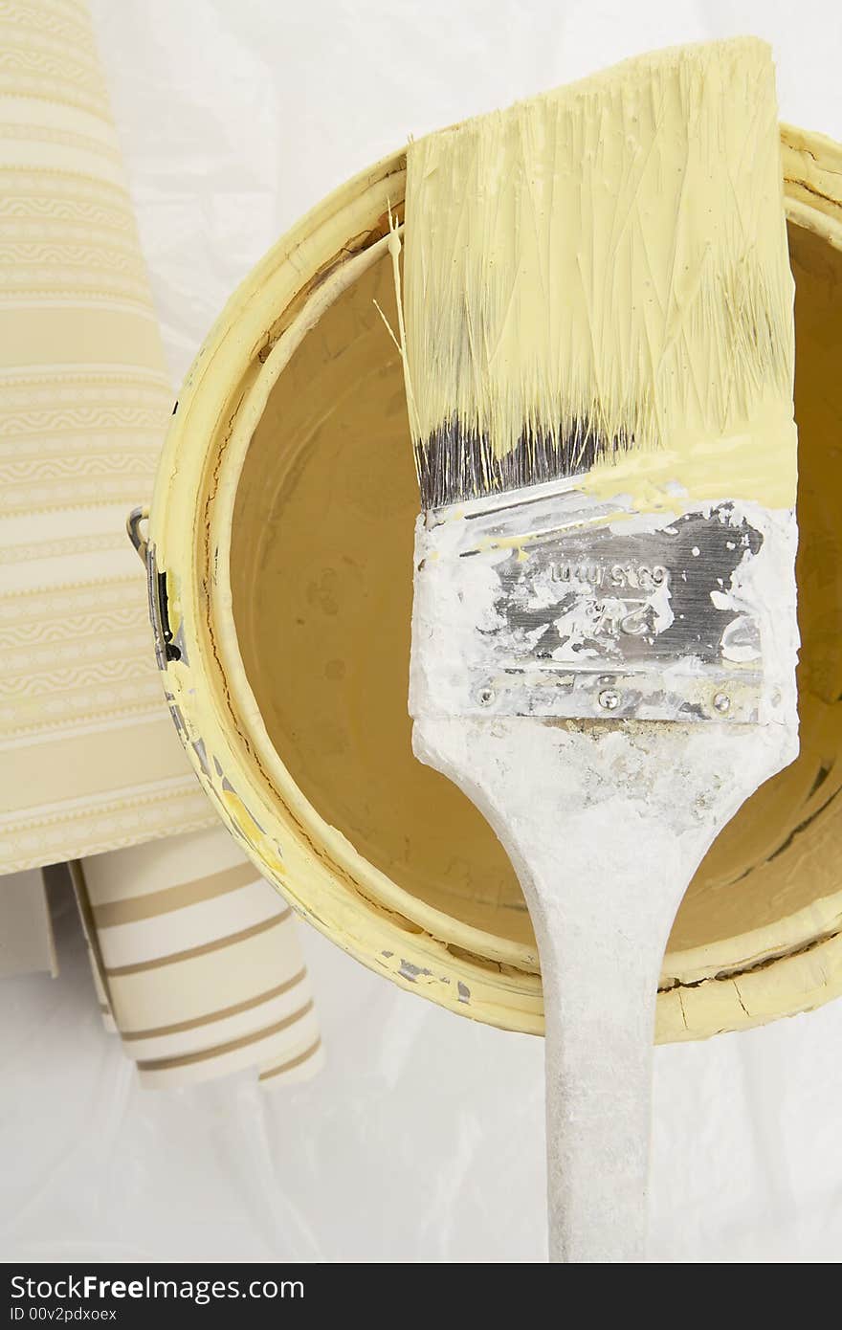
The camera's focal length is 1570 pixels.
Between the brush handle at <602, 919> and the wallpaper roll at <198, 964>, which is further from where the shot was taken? The wallpaper roll is the more distant one.
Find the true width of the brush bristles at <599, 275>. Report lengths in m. It's about 0.074 m across.
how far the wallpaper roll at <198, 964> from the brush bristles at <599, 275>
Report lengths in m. About 0.191 m apart.
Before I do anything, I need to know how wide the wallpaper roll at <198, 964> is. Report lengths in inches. Maybe 2.0 in.
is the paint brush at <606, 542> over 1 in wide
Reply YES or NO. YES
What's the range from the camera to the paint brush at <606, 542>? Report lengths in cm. About 25.1 cm.
